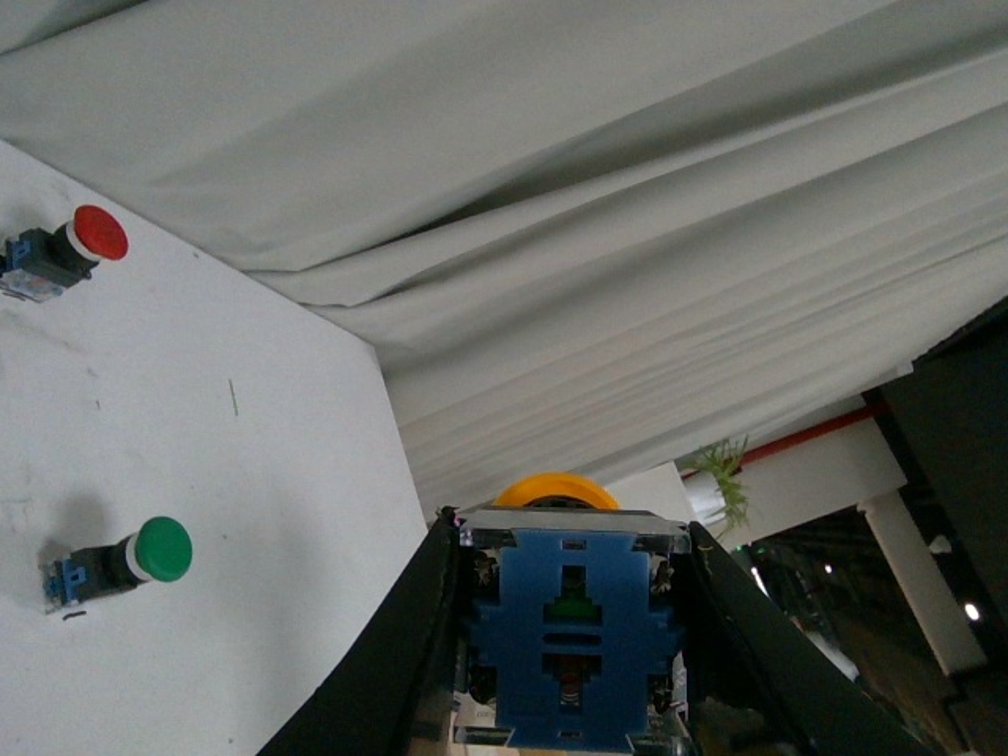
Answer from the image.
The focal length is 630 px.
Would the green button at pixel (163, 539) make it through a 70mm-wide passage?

Yep

